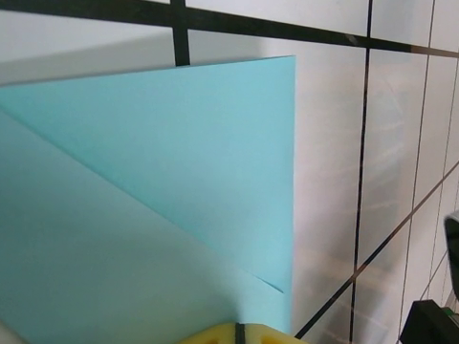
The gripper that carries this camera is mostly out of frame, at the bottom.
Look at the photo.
Question: vertical gripper-frame offset to the paper near (169, 164)? Measure in cm. Round it.
Answer: up by 5cm

Question: Is the paper near (169, 164) sitting left or right of the fingertips?
Answer: left

